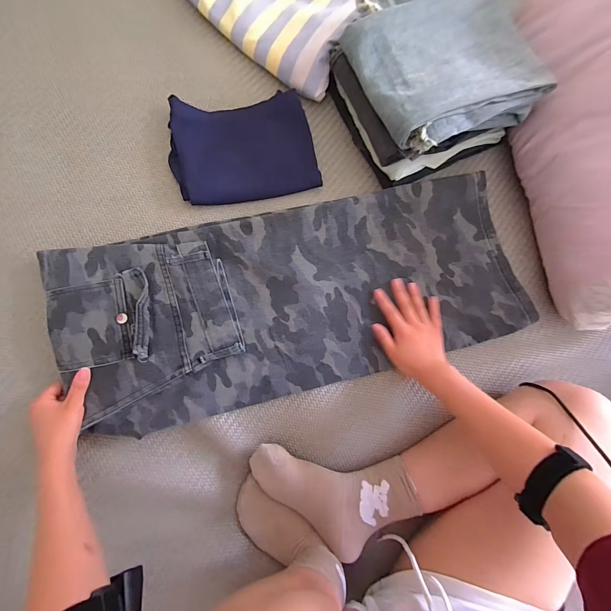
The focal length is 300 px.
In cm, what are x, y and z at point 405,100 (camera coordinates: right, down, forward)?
(13.7, -28.3, 42.0)

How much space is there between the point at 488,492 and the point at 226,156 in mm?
638

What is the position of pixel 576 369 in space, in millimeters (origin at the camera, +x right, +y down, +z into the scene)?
(478, 112, 550)

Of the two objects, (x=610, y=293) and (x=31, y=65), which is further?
(x=31, y=65)

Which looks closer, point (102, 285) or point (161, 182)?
point (102, 285)

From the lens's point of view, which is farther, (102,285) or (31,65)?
(31,65)

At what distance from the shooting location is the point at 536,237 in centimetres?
55.5

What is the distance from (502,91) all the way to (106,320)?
0.65 meters

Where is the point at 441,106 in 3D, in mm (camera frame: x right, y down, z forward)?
(183, -270, 413)

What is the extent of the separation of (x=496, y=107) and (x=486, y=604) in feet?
2.18

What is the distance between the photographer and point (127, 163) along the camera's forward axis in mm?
492

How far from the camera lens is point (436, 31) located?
0.45 m

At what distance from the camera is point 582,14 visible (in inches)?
17.30

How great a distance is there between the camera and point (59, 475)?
34.8cm

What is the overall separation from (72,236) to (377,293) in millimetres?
500

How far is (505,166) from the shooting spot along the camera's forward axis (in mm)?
581

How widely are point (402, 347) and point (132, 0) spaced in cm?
78.9

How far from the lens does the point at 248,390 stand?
0.46 m

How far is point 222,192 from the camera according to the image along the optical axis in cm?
47.8

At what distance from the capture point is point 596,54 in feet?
1.44

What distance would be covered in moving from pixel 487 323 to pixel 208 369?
18.18 inches
